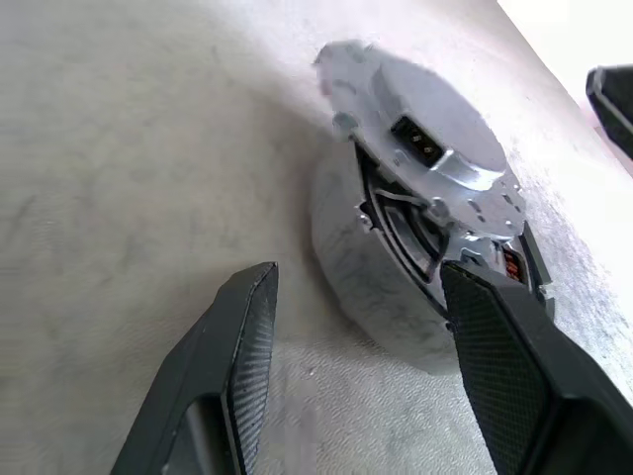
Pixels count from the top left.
How far does the camera sit from the grey disc at (425, 148) (inches)? Roughly is fine.
Answer:
4 inches
In this image, which is closer: the point at (276, 284) or the point at (179, 336)?
Answer:
the point at (179, 336)
How long would a straight line from the grey disc at (425, 148) to the point at (307, 352) be (inches)? Roughly is fine.
Answer:
2 inches
what is distance of the point at (406, 178) to the camera
[inches] Roughly is fine.
Answer:
4 inches
5 inches — is the point at (296, 321) closer than that to the camera?
Answer:
yes
Camera-to-point at (173, 360) range (inches)? Roughly is fine.
Answer:
3 inches
